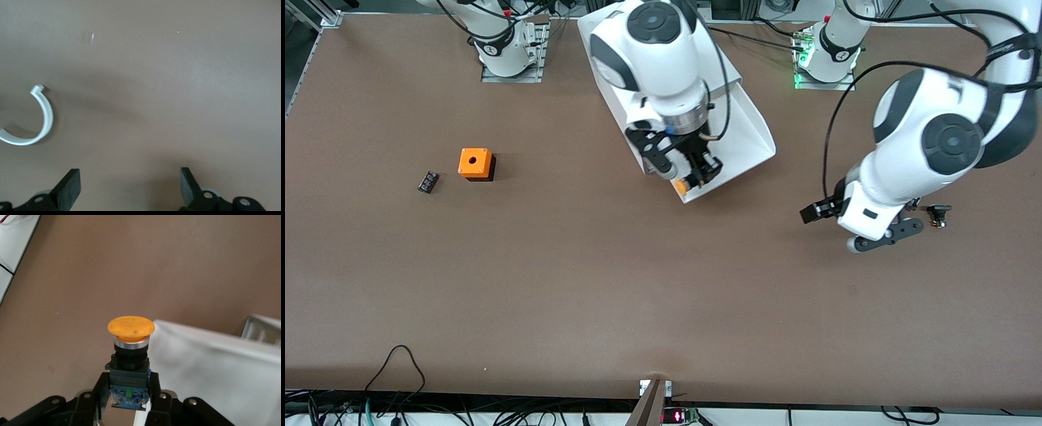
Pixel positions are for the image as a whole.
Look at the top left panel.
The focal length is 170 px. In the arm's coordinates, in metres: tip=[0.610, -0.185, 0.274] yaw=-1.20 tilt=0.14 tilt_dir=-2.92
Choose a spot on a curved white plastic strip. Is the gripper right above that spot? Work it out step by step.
Curved white plastic strip: at (48, 120)
Spot straight below the gripper: (139, 107)
Gap right in the image ≈ -0.232 m
Gap up in the image ≈ -0.025 m
Image right, in the arm's axes = (cos(yaw), sin(yaw)) = (cos(-1.20), sin(-1.20)) = (0.362, -0.932)
Image up, in the arm's axes = (-sin(yaw), cos(yaw)) = (0.932, 0.362)
Move = gap right * image right + gap up * image up = -0.232 * (0.362, -0.932) + (-0.025) * (0.932, 0.362) = (-0.107, 0.207) m
Goal = tip + move = (0.610, -0.185) + (-0.107, 0.207) = (0.503, 0.022) m
Length of the move = sqrt((-0.107)^2 + 0.207^2) = 0.233 m
Lined up (within 0.02 m)? 0.233 >= 0.02, so no
